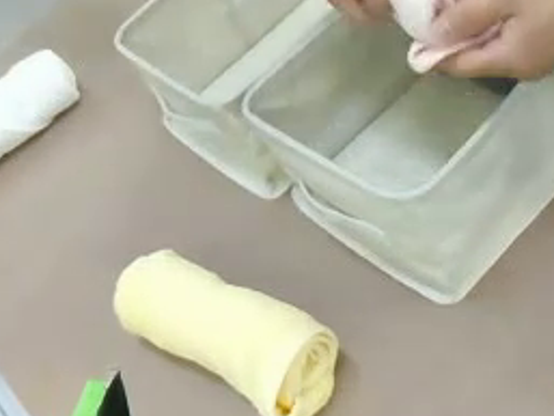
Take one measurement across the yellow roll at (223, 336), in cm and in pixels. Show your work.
Real span ≈ 7.5 cm
Edges: (204, 367), (254, 291)
Span in the image = √((254 - 204)² + (367 - 291)²) = 91 px
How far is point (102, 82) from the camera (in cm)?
101.1
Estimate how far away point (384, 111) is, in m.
0.811
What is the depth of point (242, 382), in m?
0.588
